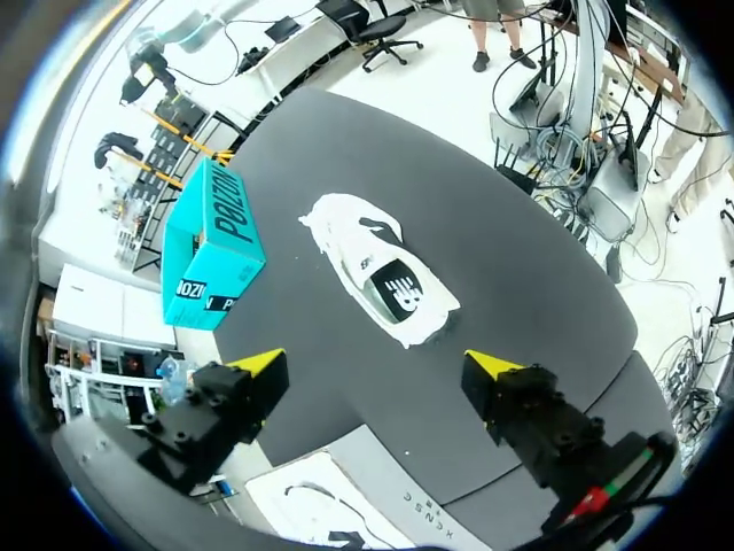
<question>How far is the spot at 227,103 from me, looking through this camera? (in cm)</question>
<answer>It's about 196.3 centimetres away.</answer>
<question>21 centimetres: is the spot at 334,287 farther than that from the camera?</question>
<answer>yes</answer>
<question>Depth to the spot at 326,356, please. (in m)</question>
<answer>Depth: 0.373 metres.</answer>
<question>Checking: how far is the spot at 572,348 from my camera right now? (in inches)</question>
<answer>Looks like 8.6 inches.</answer>
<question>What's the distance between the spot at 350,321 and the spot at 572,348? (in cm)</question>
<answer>Looks like 33.0 centimetres.</answer>
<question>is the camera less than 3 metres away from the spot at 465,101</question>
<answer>yes</answer>
